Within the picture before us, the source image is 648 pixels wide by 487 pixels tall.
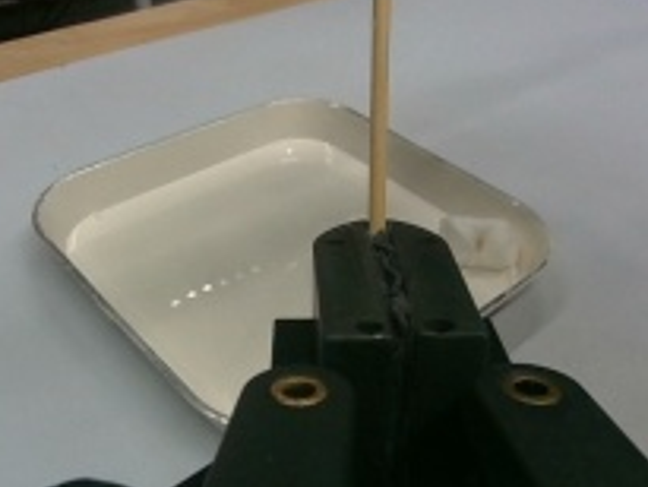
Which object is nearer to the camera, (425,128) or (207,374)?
(207,374)

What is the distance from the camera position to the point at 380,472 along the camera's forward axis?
0.254 feet

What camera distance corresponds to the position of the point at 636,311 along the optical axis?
9.89 inches

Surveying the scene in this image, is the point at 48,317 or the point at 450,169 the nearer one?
the point at 48,317

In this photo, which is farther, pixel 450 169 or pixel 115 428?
pixel 450 169

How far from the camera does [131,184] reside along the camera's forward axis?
0.281 meters

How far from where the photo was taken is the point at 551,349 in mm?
234

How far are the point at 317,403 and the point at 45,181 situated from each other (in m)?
0.258

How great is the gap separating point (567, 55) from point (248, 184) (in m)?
0.243

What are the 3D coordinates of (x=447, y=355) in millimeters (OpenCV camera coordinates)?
(13, 12, 75)

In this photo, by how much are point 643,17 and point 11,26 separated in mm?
1817

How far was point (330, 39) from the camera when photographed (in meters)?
0.429

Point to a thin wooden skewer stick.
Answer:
(377, 36)

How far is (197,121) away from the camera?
1.122ft

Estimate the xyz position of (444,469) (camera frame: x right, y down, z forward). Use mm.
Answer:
(14, 26, 78)

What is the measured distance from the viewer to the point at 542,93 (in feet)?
1.266

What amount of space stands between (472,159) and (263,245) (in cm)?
11.8

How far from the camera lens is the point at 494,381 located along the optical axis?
74 millimetres
